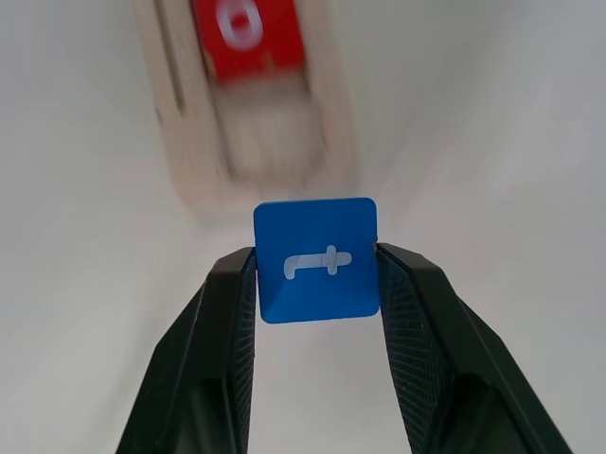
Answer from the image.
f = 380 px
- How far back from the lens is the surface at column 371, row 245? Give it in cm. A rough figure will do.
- ~10 cm
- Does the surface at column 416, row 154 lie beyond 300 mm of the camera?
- nope
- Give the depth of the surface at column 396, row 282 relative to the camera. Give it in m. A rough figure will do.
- ~0.08 m
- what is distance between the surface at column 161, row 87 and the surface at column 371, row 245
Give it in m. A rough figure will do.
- ~0.08 m
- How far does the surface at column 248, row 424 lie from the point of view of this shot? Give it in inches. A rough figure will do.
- ~3 in
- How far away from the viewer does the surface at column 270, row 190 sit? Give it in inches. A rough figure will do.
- ~5 in
